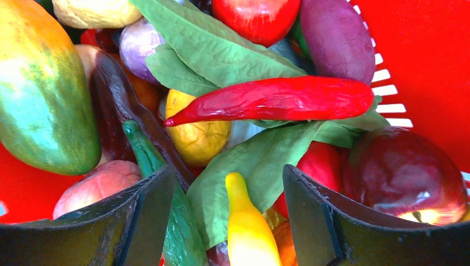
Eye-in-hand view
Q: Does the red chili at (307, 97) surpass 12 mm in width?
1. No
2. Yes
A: 2. Yes
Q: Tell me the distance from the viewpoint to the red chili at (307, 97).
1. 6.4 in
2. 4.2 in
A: 1. 6.4 in
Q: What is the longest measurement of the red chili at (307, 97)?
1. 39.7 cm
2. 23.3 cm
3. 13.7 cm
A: 3. 13.7 cm
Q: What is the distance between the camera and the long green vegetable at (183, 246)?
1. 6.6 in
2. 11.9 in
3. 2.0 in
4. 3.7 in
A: 1. 6.6 in
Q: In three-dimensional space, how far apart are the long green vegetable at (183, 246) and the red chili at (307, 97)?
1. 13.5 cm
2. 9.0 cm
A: 1. 13.5 cm
